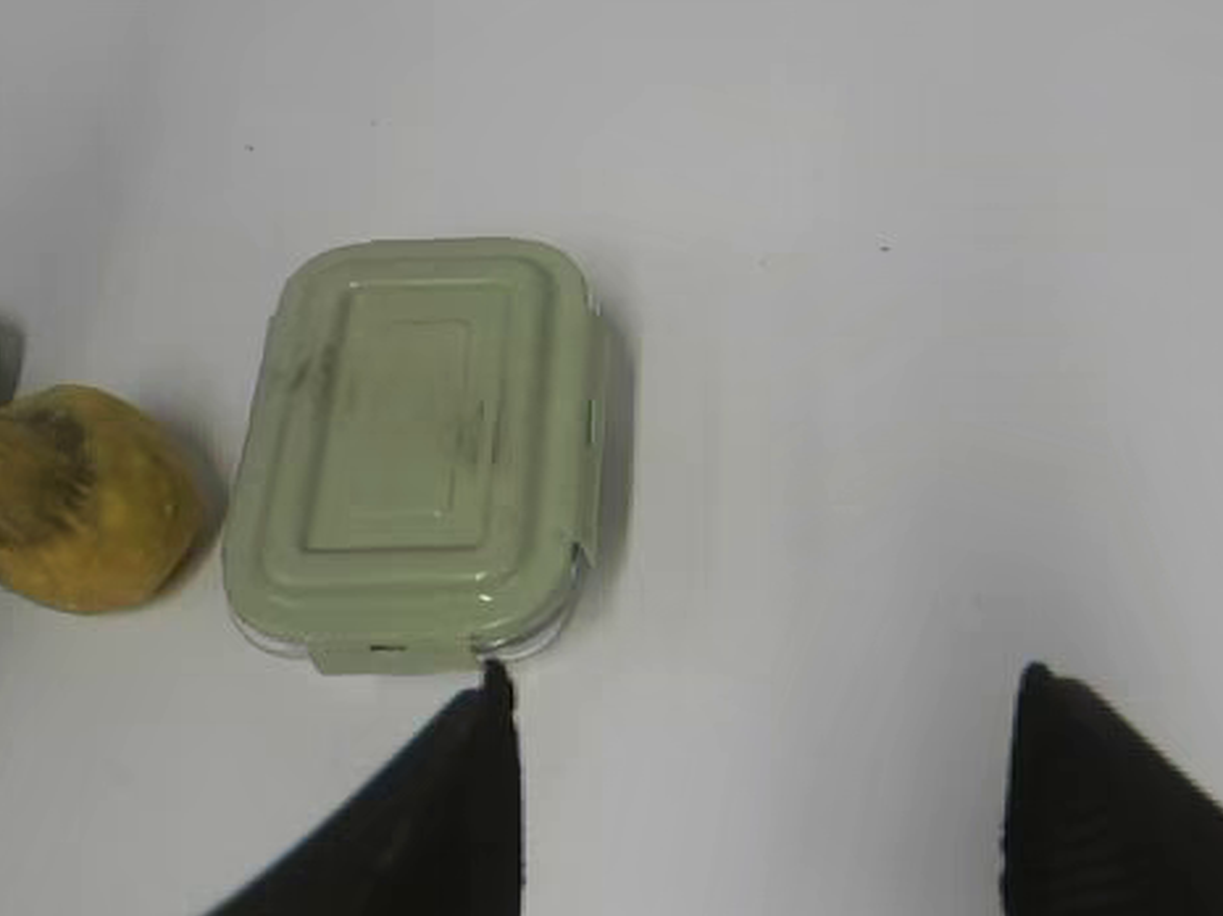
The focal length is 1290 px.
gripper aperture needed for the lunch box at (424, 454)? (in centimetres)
Somewhere near 10.7 cm.
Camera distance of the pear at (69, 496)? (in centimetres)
Around 37.8 cm.
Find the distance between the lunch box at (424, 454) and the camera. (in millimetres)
Approximately 384 mm.
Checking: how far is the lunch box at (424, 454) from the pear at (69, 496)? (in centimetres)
About 10.2 cm apart.
